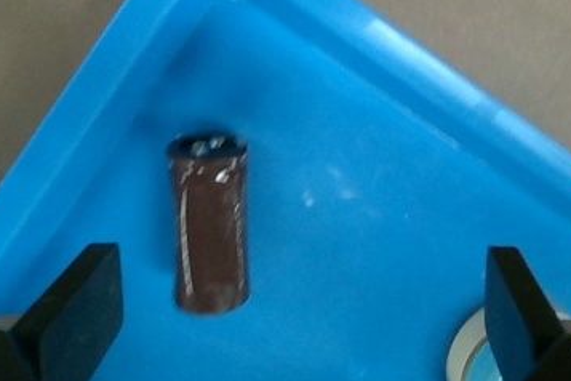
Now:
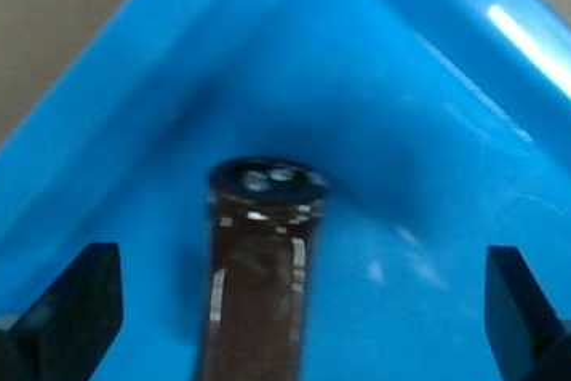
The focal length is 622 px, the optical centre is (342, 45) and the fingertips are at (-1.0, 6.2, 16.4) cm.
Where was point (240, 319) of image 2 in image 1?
[201, 240]
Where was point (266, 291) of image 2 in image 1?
[215, 219]
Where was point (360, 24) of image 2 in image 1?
[258, 33]
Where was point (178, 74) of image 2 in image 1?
[137, 84]
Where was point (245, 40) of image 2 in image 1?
[181, 53]
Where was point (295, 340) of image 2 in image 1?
[241, 251]
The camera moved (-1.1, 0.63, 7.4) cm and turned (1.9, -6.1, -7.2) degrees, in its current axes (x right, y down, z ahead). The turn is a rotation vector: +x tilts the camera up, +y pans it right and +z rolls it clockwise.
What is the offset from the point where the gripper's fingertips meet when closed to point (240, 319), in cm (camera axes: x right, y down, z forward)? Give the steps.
Match in image 1: (201, 240)
Lens distortion: small
Corrected for the turn = (201, 240) rotated by (-1.9, 6.1, 7.2) degrees = (244, 244)
Disparity in y = 244 - 319 = -75 px
Pixels from centre = 244 - 45 = 199 px
Depth = (focal length * move down - pixels from centre * move ahead) / disparity = (622 * 0.63 - 199 * 7.4) / (-75) = (391.86 - 1472.6) / (-75) = -1080.74 / (-75) = 14.4 cm
Right of the camera = (x - centre x) * depth / focal length = (240 - 342) * 14.4 / 622 = -2.4 cm
Down from the camera = (y - centre y) * depth / focal length = (319 - 45) * 14.4 / 622 = 6.3 cm
From the fingertips = (right, down, depth) - fingertips = (-2.4, 6.3, 14.4) - (-1.0, 6.2, 16.4) = (-1.4, 0.1, -2.0) cm
Between the fingers? yes
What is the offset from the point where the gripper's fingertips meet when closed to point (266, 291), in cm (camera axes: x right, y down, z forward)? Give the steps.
Match in image 1: (215, 219)
Lens distortion: small
Corrected for the turn = (215, 219) rotated by (-1.9, 6.1, 7.2) degrees = (260, 225)
Disparity in y = 225 - 291 = -66 px
Pixels from centre = 225 - 45 = 180 px
Depth = (focal length * move down - pixels from centre * move ahead) / disparity = (622 * 0.63 - 180 * 7.4) / (-66) = (391.86 - 1332) / (-66) = -940.14 / (-66) = 14.2 cm
Right of the camera = (x - centre x) * depth / focal length = (266 - 342) * 14.2 / 622 = -1.7 cm
Down from the camera = (y - centre y) * depth / focal length = (291 - 45) * 14.2 / 622 = 5.6 cm
From the fingertips = (right, down, depth) - fingertips = (-1.7, 5.6, 14.2) - (-1.0, 6.2, 16.4) = (-0.7, -0.6, -2.2) cm
Between the fingers? yes
